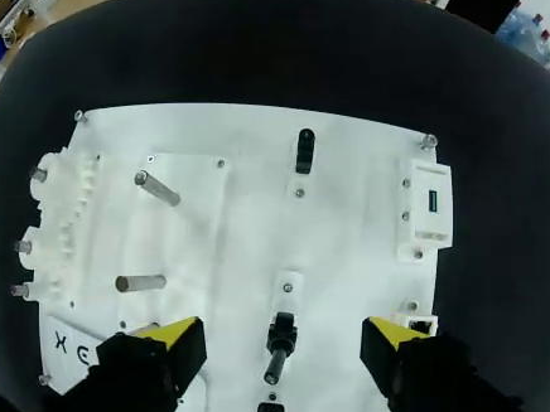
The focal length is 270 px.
depth of the white socket block seen at (430, 217)
Round it.

Its depth is about 12 centimeters.

What's nearer the camera in this picture, the surface at (435, 258) or the short black plug seen at (279, 347)?

I'd say the short black plug seen at (279, 347).

Give the depth of the surface at (353, 373) relative to the camera. Round it.

The depth is 13 centimeters.

Find the depth of the surface at (352, 148). Round it.

Estimated at 16 centimeters.

How far back from the lens is the surface at (294, 406)? Round it.

The depth is 12 centimeters.

What is the true 3D distance from the short black plug seen at (279, 347) to the white socket block seen at (430, 217)? Round it.

Best guess: 10 centimeters.

is the surface at (491, 207) nearer to camera compared to the surface at (353, 9)

yes

